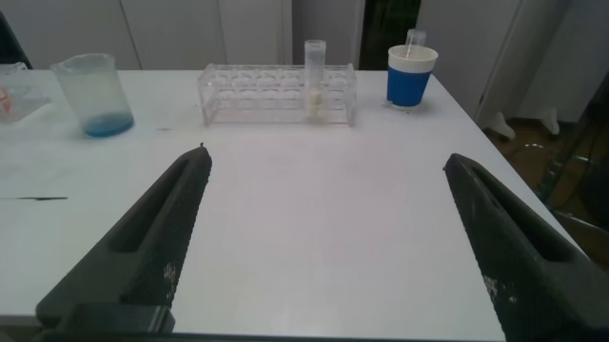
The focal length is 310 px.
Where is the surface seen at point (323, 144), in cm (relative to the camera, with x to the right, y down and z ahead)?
(3.0, -4.2, 44.4)

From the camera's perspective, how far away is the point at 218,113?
0.49m

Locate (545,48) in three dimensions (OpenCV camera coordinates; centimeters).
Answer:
(126.4, -65.2, 158.4)

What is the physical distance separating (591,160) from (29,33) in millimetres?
2455

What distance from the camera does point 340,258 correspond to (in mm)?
294

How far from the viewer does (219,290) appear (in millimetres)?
270

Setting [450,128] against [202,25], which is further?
[202,25]

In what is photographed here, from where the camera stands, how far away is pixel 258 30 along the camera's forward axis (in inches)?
44.70

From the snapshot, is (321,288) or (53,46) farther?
(53,46)

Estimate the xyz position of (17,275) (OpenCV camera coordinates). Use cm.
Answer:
(-26.1, 9.3, 28.1)

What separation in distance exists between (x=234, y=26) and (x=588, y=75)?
1.82m

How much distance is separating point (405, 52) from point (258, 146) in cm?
29.2

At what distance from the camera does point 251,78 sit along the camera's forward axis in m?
0.51

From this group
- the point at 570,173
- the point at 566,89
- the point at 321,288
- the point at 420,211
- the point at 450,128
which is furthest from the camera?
the point at 566,89

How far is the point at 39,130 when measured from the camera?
1.587 ft

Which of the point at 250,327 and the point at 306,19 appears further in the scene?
the point at 306,19

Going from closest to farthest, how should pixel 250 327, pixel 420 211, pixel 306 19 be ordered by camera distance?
pixel 250 327 → pixel 420 211 → pixel 306 19

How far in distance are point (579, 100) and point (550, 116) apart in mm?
155

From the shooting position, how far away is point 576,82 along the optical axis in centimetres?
163.9

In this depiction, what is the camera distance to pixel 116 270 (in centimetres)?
6.7

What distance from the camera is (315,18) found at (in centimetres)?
121.6

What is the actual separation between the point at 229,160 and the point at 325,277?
21.6 centimetres

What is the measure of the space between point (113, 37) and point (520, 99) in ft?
6.93
